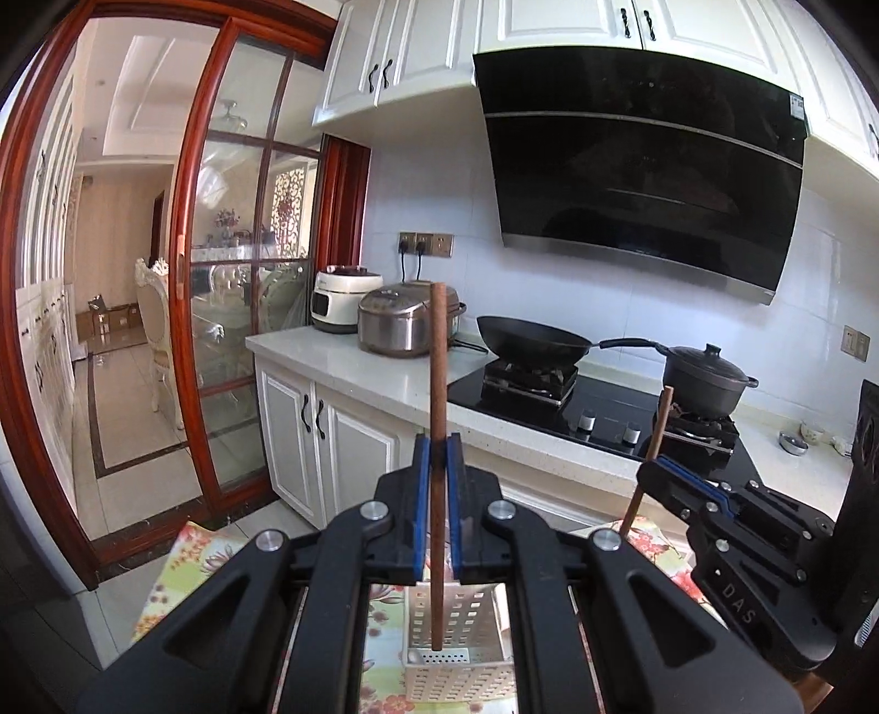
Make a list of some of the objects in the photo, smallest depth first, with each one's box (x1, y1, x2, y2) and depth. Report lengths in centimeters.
1. black cooking pot: [598, 338, 759, 419], 56.4 cm
2. black wok: [477, 316, 592, 370], 74.9 cm
3. black gas stove: [448, 360, 762, 485], 77.6 cm
4. silver rice cooker: [358, 281, 466, 357], 98.7 cm
5. white rice cooker: [310, 266, 383, 334], 118.1 cm
6. white dining chair: [135, 259, 183, 429], 148.5 cm

